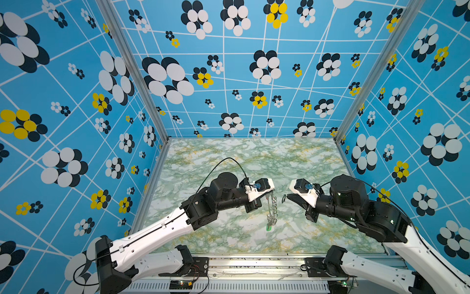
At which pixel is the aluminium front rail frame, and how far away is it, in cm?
(228, 275), 73.2 cm
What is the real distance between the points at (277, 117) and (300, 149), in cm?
25.6
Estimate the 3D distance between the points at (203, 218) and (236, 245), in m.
0.421
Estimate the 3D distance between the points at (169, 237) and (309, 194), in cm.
37.7
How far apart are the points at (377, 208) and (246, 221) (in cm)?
56.9
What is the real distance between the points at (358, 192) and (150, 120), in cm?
109.5
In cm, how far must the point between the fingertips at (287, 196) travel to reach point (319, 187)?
10.8
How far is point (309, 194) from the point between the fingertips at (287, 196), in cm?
13.2
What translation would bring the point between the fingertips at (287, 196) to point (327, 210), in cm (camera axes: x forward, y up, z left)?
-11.6, -1.0, -7.8
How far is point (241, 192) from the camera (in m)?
0.548
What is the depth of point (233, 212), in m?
0.905
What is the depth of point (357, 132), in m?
1.068
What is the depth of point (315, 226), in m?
0.861
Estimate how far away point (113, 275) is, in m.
0.378
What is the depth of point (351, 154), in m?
1.117
